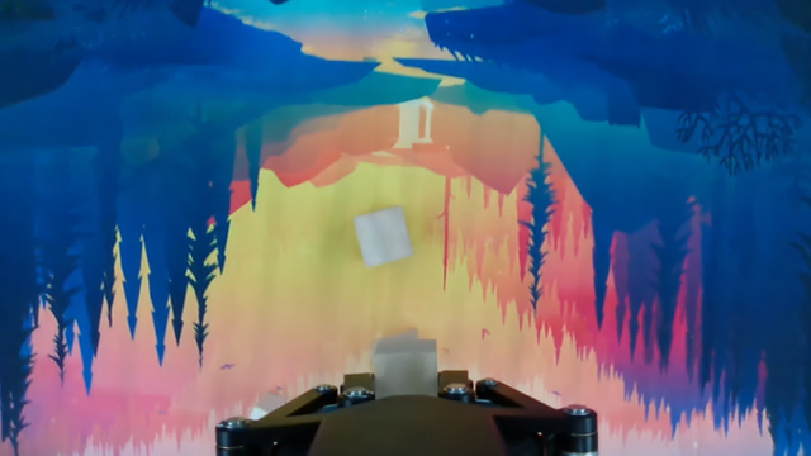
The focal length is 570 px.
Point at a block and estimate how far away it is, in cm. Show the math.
Location: (382, 228)
Endpoints: (377, 212), (389, 261)
Size in pixels = √((389 - 377)² + (261 - 212)²) = 50 px
True size ≈ 2.9 cm
Depth = focal length · true size / size in pixels = 570 · 2.9 / 50 = 33.1 cm
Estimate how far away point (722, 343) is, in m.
0.372
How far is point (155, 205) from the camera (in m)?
0.351
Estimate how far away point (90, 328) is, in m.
0.354
